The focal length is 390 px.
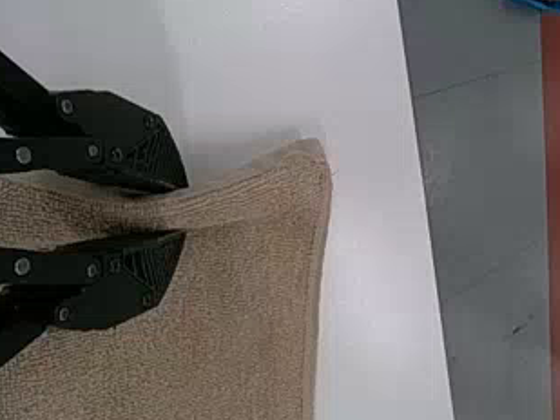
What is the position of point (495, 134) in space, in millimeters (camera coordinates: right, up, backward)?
(874, 306, -1509)

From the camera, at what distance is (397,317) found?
29.9cm

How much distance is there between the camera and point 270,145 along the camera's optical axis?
22.9cm

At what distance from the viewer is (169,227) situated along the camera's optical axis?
187 millimetres

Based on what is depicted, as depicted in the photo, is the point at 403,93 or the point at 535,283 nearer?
the point at 403,93

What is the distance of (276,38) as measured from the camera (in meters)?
0.22

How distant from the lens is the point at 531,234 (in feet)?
5.68

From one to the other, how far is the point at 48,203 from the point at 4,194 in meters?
0.01

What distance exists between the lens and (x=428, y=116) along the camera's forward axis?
1331 millimetres

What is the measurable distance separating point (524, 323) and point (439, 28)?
145.6cm

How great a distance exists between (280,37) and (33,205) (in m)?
0.15

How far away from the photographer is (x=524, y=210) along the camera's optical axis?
65.91 inches

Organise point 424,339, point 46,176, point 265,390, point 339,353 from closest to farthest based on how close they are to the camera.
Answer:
point 46,176, point 265,390, point 339,353, point 424,339

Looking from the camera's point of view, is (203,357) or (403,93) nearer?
(203,357)

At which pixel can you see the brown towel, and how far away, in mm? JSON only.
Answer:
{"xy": [232, 328], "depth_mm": 218}

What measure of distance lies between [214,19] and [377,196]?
150mm

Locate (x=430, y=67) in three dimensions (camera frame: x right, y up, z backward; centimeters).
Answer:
(51.8, 49.0, -130.3)

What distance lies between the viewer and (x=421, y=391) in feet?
1.07
